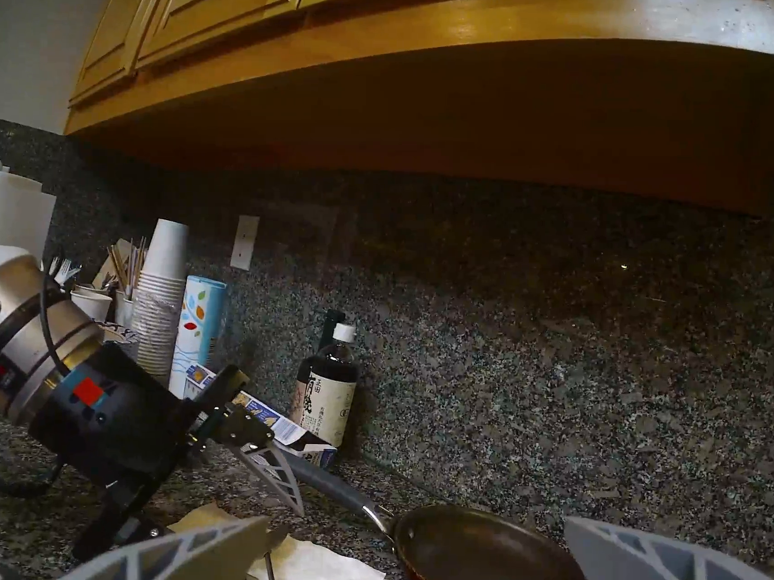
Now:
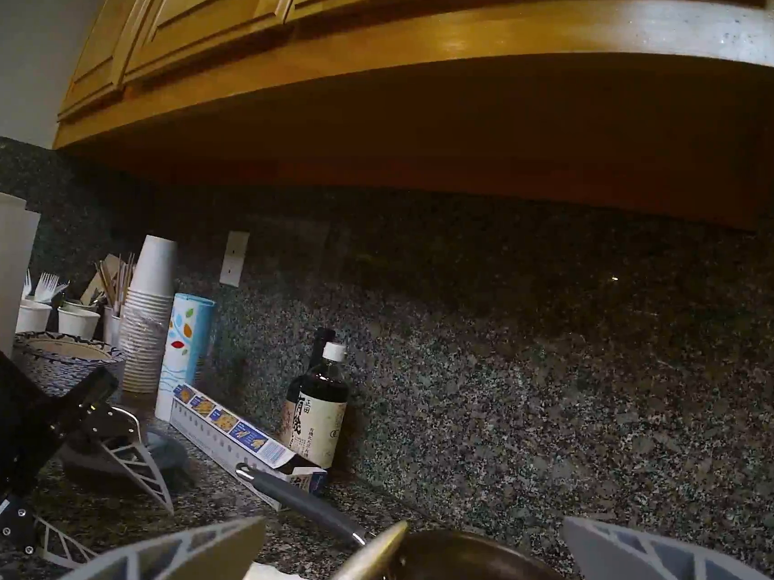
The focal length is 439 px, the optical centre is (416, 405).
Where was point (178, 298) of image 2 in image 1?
[191, 280]
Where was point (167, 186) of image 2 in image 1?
[177, 171]
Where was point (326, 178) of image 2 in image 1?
[336, 162]
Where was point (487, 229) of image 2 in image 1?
[496, 212]
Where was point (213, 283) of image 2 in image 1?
[223, 266]
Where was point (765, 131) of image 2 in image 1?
[765, 116]
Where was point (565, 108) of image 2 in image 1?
[572, 92]
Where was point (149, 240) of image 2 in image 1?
[162, 224]
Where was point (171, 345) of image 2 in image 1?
[184, 326]
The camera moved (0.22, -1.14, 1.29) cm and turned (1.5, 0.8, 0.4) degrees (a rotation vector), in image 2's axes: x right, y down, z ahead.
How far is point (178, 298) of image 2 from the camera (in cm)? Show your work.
Match in image 1: (191, 280)
Lens distortion: too large to triangulate
Depth ≈ 68.2 cm
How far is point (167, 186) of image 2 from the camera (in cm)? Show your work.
Match in image 1: (177, 171)
Lens distortion: too large to triangulate
Depth ≈ 105.5 cm
